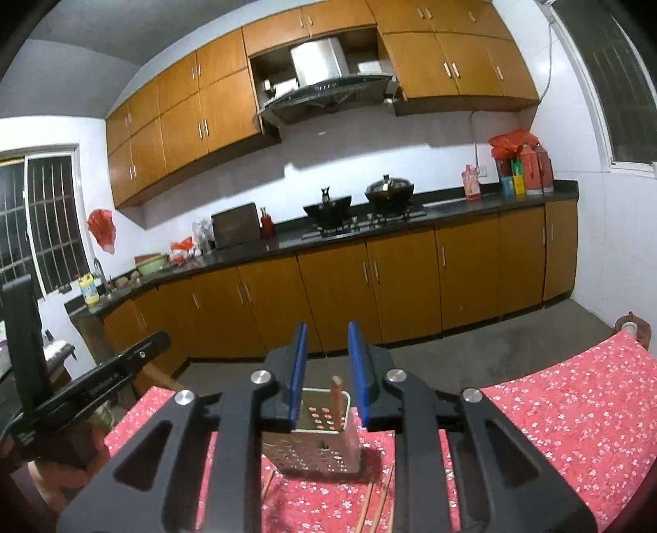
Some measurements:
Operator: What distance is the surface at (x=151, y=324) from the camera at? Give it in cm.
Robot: 143.6
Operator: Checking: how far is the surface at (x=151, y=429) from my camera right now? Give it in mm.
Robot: 49
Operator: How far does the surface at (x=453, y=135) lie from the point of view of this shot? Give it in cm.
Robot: 153.6
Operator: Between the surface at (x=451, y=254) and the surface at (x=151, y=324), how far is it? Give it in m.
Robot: 1.981
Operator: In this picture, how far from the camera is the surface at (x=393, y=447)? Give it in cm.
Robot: 29.3
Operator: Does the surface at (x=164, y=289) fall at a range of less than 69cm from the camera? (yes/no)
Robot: No
